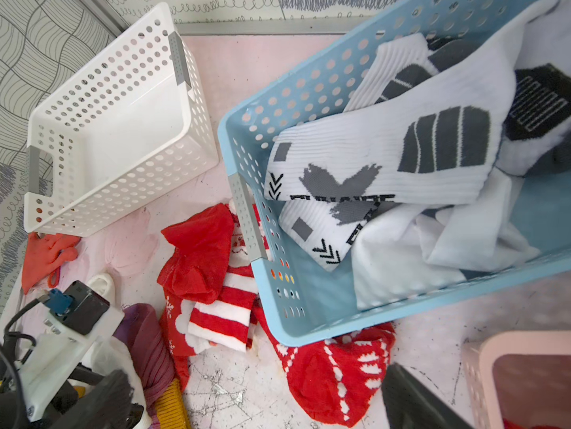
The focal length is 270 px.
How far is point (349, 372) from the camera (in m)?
0.224
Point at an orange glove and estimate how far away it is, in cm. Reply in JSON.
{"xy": [51, 250], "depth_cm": 44.3}
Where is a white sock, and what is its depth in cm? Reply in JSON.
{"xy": [444, 119], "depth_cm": 18.4}
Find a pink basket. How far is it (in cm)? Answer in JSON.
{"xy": [542, 378], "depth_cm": 19.1}
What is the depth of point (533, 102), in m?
0.196
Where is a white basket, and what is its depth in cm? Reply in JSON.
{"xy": [123, 126], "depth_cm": 45.9}
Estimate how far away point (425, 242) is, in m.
0.216
